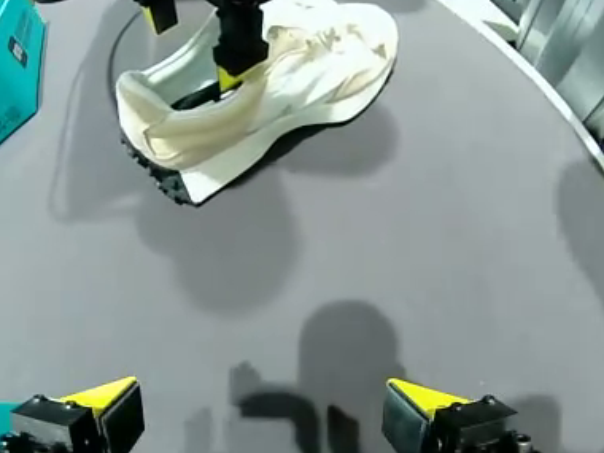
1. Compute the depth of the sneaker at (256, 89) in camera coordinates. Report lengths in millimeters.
approx. 235 millimeters
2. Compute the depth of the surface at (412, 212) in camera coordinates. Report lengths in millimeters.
approx. 273 millimeters
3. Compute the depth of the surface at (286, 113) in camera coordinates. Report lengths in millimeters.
approx. 268 millimeters
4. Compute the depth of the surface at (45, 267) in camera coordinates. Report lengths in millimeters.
approx. 266 millimeters
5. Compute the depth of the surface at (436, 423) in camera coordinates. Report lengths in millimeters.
approx. 72 millimeters
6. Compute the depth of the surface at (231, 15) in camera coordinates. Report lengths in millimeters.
approx. 169 millimeters
